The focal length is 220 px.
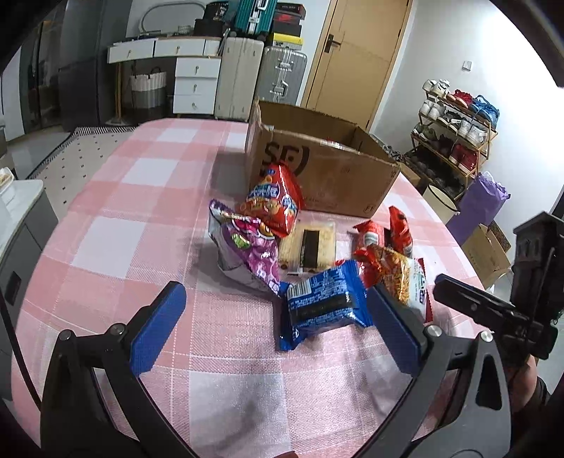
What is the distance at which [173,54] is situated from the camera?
145.9 centimetres

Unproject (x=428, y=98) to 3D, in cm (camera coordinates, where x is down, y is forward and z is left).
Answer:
(-177.5, 212.2, -205.7)

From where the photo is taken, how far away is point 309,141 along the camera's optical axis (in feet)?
0.966

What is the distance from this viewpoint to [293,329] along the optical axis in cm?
20.9

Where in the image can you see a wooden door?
[356,56]

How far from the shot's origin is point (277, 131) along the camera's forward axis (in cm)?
28.4

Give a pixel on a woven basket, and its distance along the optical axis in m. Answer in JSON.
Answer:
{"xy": [148, 86], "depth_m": 1.562}

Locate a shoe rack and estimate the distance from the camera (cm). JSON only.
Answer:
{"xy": [454, 134], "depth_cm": 172.4}

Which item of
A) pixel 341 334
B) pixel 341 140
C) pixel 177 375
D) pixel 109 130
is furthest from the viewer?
pixel 109 130

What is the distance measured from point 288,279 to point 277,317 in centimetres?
5.0

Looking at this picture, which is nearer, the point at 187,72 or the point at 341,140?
the point at 341,140

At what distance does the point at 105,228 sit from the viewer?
0.794 ft

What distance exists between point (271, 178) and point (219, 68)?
2254 mm

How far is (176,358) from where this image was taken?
163mm

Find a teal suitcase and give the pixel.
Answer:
[252,15]

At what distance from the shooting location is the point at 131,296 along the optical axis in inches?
7.54

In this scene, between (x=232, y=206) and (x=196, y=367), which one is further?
(x=232, y=206)

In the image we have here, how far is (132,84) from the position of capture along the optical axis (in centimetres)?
148.6

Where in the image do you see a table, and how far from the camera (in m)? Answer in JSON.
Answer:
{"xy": [116, 218], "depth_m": 0.261}

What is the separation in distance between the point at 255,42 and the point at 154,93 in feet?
3.904

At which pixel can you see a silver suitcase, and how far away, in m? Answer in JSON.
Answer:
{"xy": [283, 73], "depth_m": 1.999}

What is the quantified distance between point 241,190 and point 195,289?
0.208m

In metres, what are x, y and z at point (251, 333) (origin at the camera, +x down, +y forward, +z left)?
(0.113, 0.207, 0.032)
